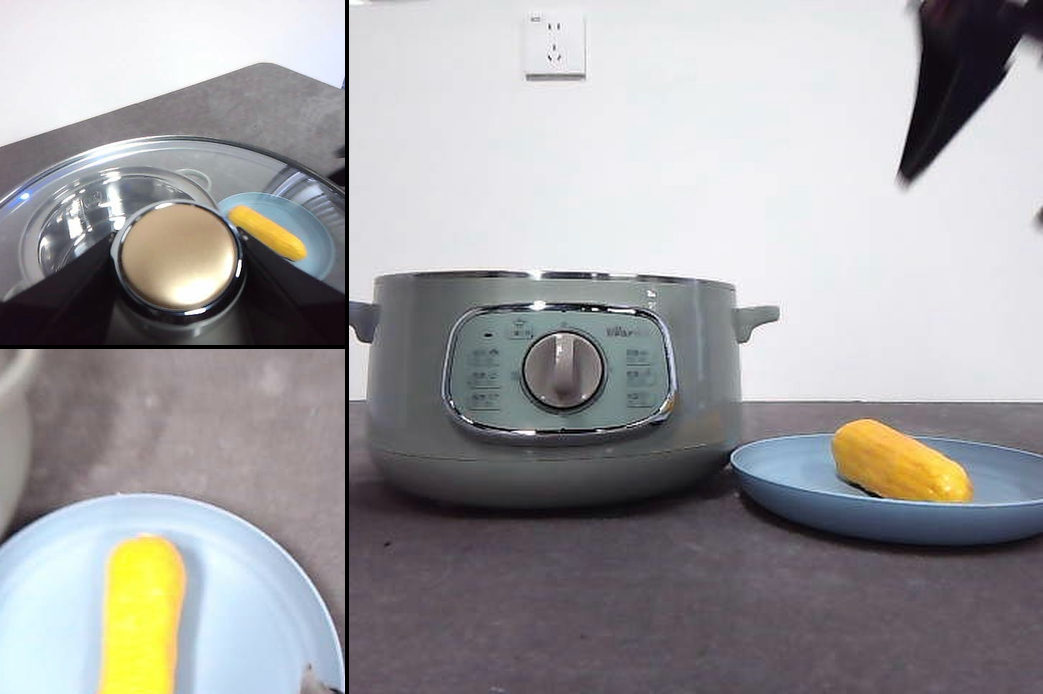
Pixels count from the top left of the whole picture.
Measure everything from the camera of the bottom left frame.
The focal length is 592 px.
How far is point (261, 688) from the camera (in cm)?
29.3
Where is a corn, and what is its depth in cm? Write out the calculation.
Pixel: (139, 665)
Opposite edges: (100, 668), (176, 675)
Span in the image = √((176 - 100)² + (675 - 668)²) = 76 px
True span ≈ 3.6 cm
Depth = focal length × true span / span in the image = 592 × 3.6 / 76 = 28.0 cm
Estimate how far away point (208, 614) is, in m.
0.31
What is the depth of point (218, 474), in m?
0.35
